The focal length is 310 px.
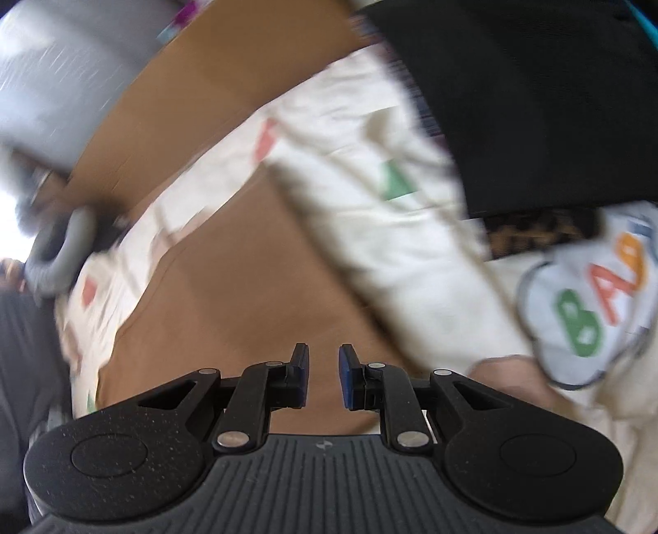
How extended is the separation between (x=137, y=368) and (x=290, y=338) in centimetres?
33.0

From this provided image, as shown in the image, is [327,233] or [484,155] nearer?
[484,155]

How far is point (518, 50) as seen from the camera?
0.131 metres

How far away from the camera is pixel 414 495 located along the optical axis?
1.61 inches

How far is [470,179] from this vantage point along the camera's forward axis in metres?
0.185

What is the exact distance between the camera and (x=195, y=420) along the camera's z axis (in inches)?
2.51

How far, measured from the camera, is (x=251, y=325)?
0.301 m

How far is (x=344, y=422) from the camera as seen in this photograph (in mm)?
221

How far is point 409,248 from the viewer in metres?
0.237

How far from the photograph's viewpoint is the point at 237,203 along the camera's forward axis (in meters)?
0.380

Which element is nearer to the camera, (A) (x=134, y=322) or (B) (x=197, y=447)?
(B) (x=197, y=447)

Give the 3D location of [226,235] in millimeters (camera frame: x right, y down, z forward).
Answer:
(-126, -55, 363)

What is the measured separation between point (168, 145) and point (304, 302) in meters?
0.518

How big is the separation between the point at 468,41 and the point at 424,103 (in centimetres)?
6.3

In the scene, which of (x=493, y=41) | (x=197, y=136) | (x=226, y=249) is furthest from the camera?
(x=197, y=136)

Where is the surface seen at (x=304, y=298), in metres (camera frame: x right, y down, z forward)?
(-0.021, 0.017, 0.277)

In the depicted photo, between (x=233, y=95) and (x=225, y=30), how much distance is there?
5.57 inches

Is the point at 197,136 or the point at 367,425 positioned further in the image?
the point at 197,136

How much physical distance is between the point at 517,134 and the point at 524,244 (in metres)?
0.074

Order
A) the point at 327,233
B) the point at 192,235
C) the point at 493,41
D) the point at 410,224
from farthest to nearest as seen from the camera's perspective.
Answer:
the point at 192,235, the point at 327,233, the point at 410,224, the point at 493,41

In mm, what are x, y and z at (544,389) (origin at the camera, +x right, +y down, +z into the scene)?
(139, 70, 151)

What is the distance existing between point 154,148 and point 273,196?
424mm

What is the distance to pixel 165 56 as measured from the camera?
1.116 feet
